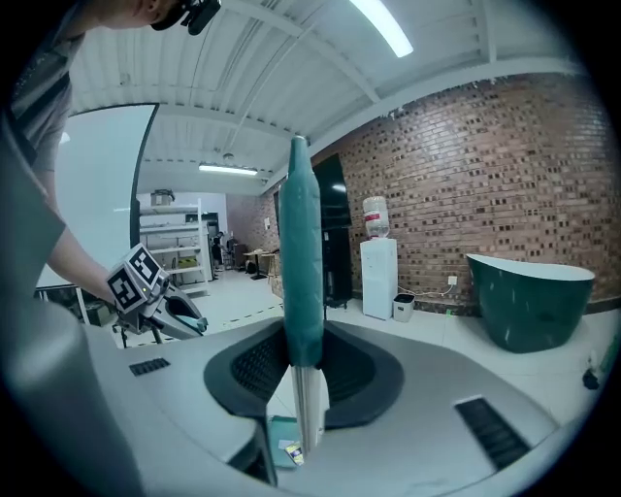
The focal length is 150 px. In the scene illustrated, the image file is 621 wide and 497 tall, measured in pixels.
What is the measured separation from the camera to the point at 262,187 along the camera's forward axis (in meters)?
4.035

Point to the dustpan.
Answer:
[277,440]

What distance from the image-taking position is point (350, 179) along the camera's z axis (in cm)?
187.1

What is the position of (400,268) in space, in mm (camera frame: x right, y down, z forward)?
(1087, 243, 1503)

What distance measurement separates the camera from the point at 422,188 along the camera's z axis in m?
1.223

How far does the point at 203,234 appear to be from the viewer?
3579 millimetres

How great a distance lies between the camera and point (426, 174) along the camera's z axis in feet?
3.810

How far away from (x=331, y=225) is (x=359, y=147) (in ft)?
4.224

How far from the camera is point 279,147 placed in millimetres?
2580

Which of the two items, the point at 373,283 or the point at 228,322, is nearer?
the point at 373,283

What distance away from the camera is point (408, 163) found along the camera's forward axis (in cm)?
127.5

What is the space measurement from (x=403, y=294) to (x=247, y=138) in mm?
3304

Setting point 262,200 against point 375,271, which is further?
point 262,200

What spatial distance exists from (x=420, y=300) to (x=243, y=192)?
4363mm

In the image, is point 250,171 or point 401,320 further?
point 250,171

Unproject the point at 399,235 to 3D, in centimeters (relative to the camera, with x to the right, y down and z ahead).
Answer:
(105.3, -13.3, 148.1)

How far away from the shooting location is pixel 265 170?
3464 millimetres

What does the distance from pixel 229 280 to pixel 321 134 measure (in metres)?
4.206
